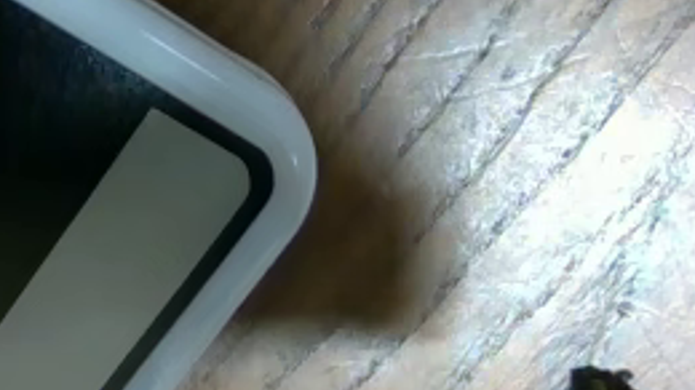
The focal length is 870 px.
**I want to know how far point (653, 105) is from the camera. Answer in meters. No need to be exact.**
0.12 m

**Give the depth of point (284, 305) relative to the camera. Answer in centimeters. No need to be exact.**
12 cm

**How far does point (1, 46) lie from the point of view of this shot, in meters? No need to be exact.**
0.08 m

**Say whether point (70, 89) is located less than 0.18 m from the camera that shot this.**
yes

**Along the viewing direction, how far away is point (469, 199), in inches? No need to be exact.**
5 in

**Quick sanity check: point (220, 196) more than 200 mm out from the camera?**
no

